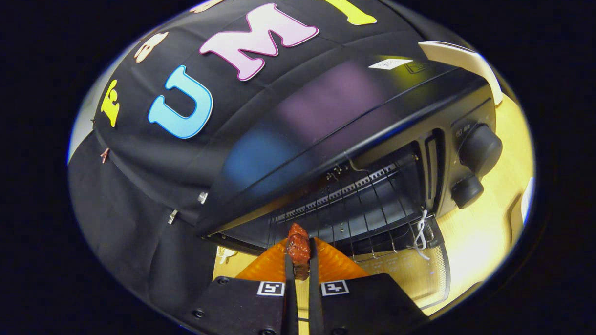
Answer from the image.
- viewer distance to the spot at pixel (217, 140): 59 centimetres
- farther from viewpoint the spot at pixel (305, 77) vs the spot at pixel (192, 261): the spot at pixel (192, 261)
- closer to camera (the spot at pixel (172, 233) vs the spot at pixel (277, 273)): the spot at pixel (277, 273)
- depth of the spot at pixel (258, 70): 43 centimetres
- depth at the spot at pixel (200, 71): 39 centimetres
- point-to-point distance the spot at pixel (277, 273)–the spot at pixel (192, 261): 96 centimetres
